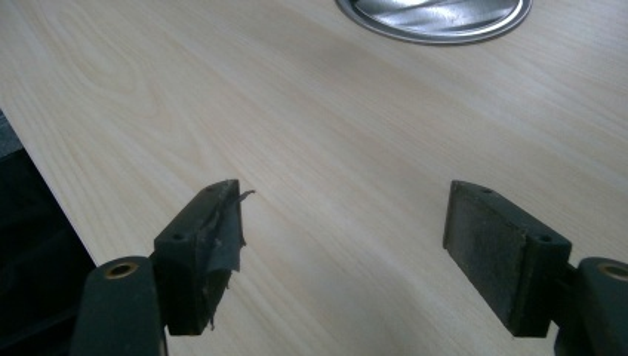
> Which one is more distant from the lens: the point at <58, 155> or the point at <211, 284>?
the point at <58, 155>
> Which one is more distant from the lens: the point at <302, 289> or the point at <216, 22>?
the point at <216, 22>
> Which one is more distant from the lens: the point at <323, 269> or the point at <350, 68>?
the point at <350, 68>
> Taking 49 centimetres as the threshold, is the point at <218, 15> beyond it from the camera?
no
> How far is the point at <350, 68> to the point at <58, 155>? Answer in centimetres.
17.2 centimetres
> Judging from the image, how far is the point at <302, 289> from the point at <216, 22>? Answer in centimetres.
19.9 centimetres
